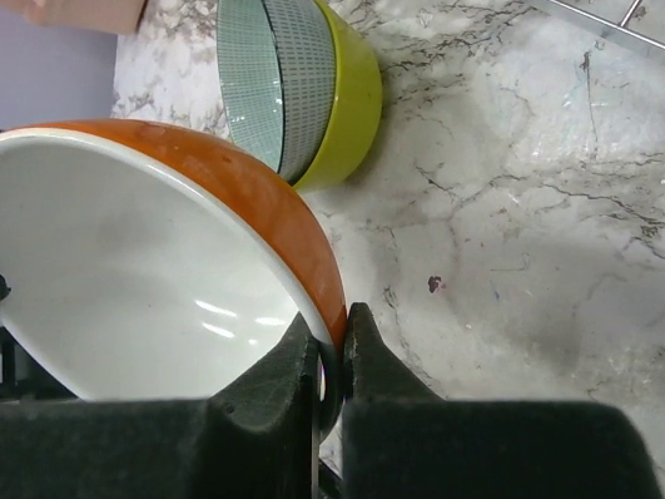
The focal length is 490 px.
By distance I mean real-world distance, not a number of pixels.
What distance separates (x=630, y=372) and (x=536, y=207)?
0.246 feet

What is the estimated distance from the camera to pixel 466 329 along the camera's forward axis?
0.234 meters

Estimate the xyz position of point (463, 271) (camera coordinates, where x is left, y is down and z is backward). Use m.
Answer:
(-0.064, 0.011, -0.236)

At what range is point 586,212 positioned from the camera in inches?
7.44

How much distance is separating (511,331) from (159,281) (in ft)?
0.487

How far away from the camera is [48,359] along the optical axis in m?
0.166

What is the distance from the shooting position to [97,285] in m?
0.170

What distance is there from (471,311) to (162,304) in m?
0.139

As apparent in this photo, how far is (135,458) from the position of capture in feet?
0.111

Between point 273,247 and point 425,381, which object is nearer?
point 273,247

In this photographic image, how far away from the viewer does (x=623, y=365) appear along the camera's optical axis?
178 millimetres

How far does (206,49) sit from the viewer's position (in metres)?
0.480

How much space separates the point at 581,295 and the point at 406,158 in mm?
119

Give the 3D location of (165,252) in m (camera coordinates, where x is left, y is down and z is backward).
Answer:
(0.057, 0.001, -0.172)

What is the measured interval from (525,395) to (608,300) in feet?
0.184

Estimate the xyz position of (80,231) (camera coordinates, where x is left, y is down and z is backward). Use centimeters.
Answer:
(7.8, -0.6, -15.7)

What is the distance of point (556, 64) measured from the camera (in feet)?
0.656

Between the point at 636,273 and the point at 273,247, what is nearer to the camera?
the point at 273,247

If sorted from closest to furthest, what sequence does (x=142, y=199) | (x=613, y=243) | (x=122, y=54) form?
(x=142, y=199), (x=613, y=243), (x=122, y=54)

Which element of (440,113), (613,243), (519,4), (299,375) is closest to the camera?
(299,375)

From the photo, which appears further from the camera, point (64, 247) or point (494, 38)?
point (494, 38)

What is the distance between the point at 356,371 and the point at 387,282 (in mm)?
189

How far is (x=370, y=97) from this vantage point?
0.255m
